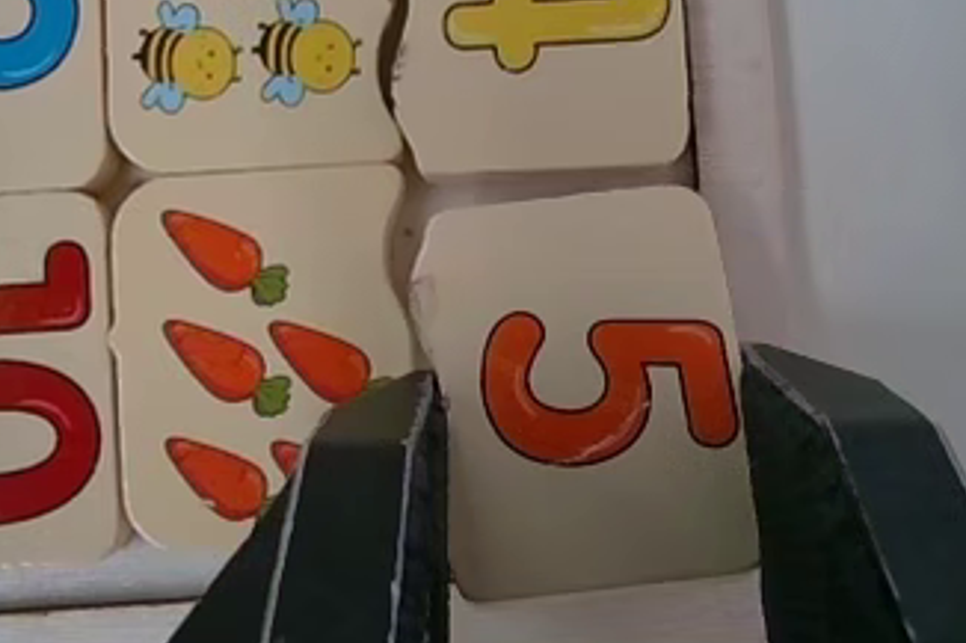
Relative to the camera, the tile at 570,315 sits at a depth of 10.0 cm.
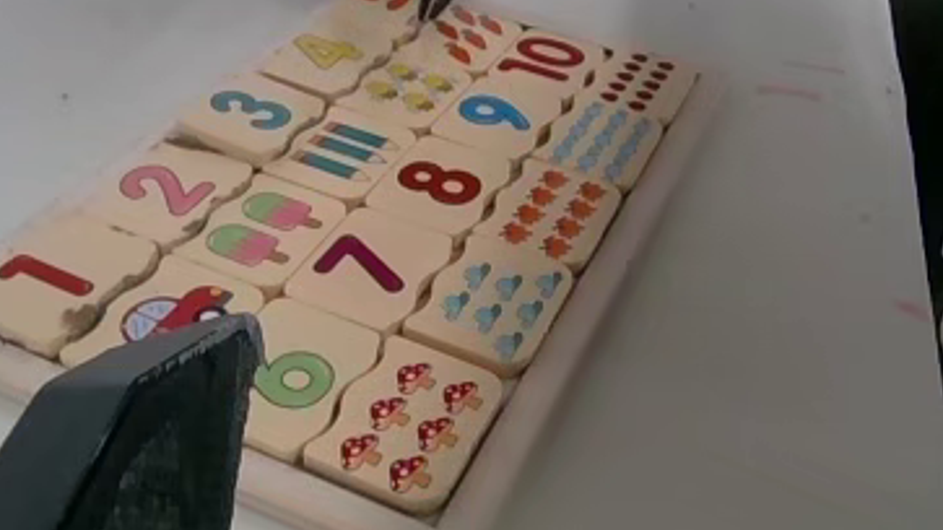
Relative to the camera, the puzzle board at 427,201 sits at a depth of 25.2 cm.
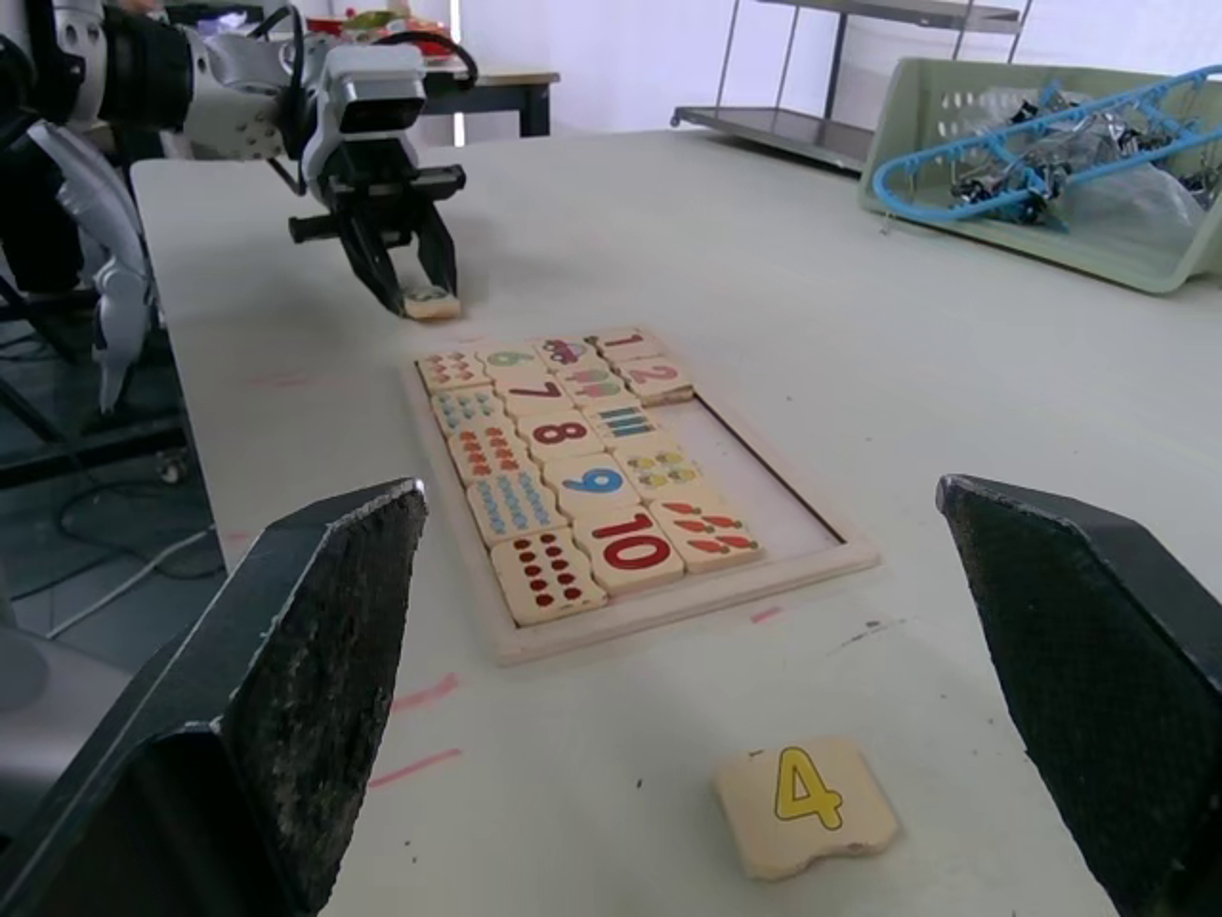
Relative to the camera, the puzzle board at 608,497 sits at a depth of 26.1 cm.
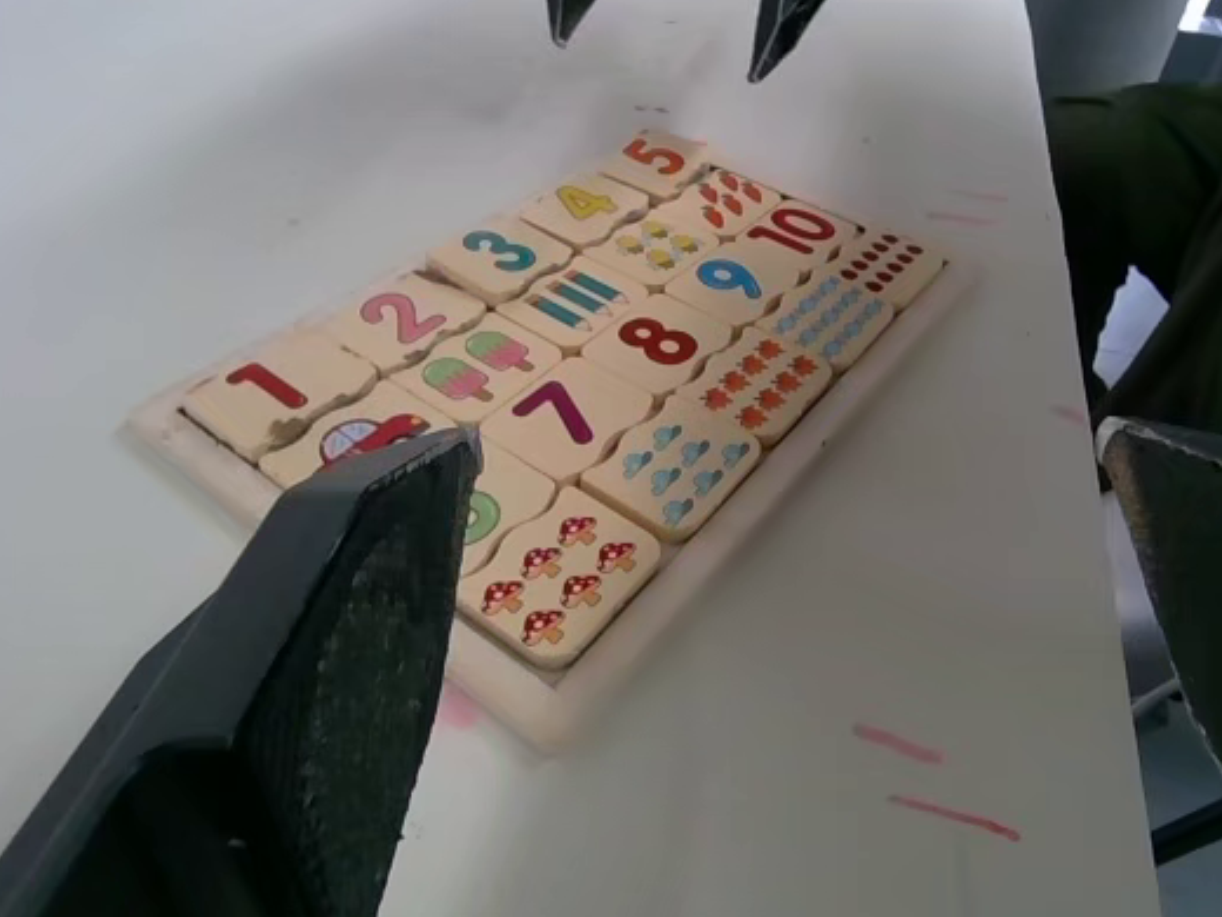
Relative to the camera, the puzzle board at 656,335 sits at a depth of 24.8 cm.
